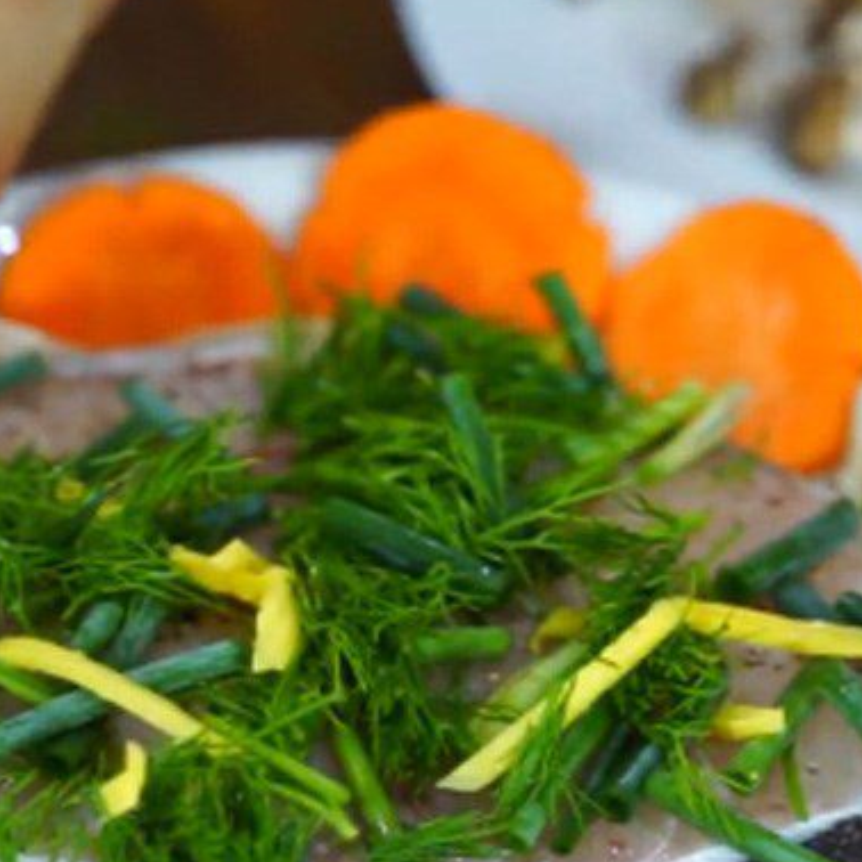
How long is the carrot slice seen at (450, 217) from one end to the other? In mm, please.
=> about 44 mm
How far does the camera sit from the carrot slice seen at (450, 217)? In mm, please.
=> about 587 mm
